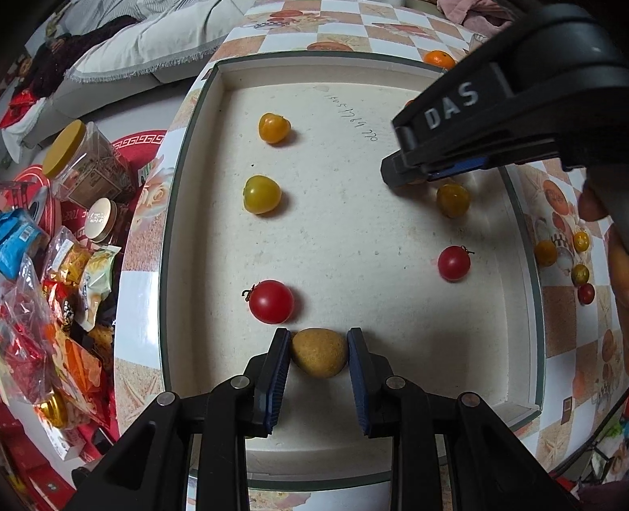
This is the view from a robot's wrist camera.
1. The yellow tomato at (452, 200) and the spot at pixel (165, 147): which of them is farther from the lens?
The spot at pixel (165, 147)
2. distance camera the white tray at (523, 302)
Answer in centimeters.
Around 11.6 centimeters
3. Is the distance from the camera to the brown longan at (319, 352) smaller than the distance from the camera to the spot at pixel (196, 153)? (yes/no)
Yes
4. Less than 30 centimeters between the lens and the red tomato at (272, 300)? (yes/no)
Yes
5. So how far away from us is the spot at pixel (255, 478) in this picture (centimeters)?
Around 8.1 centimeters
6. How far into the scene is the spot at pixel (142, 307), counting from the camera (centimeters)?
Around 13.2 centimeters
